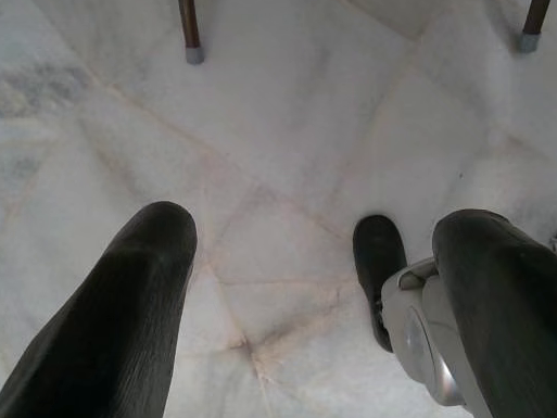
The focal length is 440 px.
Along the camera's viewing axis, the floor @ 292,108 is 25.0 inches out.
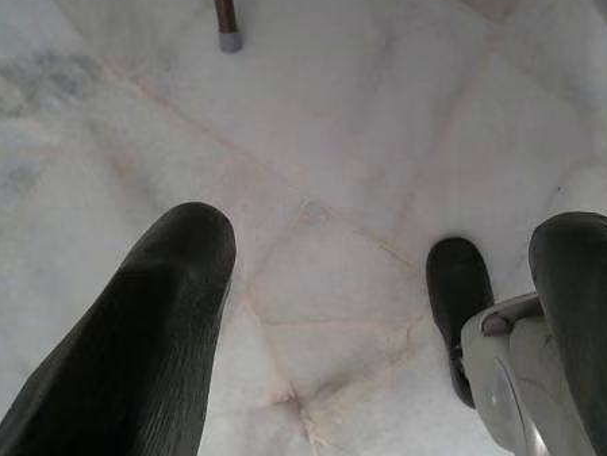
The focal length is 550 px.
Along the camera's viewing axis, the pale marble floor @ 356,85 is 25.1 inches out.
